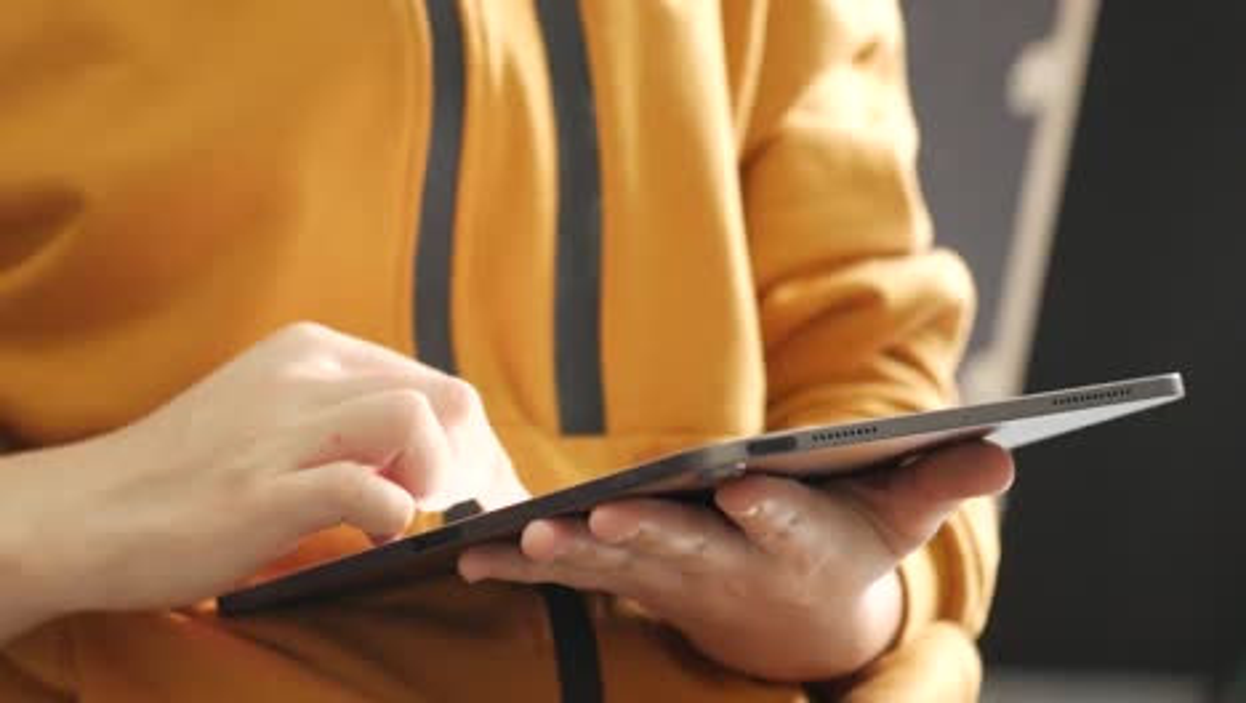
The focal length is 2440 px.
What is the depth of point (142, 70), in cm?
88.7
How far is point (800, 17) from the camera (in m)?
1.030
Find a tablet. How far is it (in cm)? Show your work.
Location: (714, 469)
Opposite edges: (219, 605), (1178, 382)
Size in the image = √((1178 - 219)² + (605 - 382)²) = 985 px
Physical size ≈ 29.5 cm
Distance from the camera = focal length × physical size / size in the image = 2440 × 29.5 / 985 = 73.1 cm
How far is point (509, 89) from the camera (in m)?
0.922
